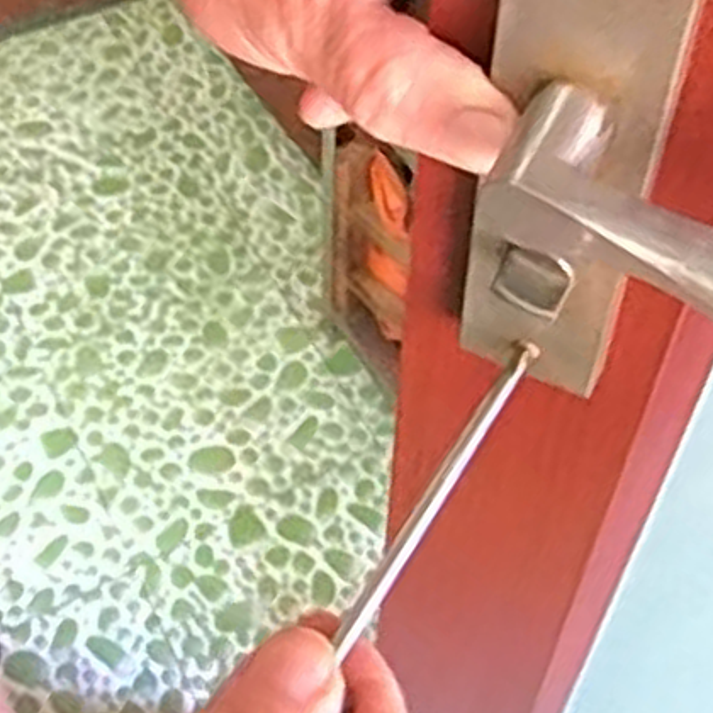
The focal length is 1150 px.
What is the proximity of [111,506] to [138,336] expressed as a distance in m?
0.210

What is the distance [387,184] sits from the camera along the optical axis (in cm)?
109.5

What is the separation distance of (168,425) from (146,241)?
26.1 centimetres

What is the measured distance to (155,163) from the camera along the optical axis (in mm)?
1514

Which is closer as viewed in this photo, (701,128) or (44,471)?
(701,128)

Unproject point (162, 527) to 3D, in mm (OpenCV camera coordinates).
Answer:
(-203, 176, 1258)

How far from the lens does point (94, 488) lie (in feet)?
4.182

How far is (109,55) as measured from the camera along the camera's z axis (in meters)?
1.633

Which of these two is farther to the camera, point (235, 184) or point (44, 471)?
point (235, 184)

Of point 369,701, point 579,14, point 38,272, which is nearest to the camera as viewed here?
point 579,14

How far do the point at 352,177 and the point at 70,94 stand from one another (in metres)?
0.639

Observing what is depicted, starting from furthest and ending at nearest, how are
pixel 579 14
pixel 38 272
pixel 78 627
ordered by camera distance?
pixel 38 272
pixel 78 627
pixel 579 14

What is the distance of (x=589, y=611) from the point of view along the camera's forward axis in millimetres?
416

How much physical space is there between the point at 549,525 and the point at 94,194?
3.878ft

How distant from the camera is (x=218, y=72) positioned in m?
1.602

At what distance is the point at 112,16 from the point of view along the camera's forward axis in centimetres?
166.0

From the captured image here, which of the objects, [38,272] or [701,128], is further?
[38,272]

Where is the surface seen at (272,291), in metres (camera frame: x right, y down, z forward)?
(-0.102, -0.082, 1.418)

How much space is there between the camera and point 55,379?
134.1 centimetres

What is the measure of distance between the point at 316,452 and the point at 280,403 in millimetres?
74

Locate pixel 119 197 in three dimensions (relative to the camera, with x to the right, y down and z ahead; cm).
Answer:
(-30.3, -20.5, 148.0)

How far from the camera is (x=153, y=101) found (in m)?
1.583
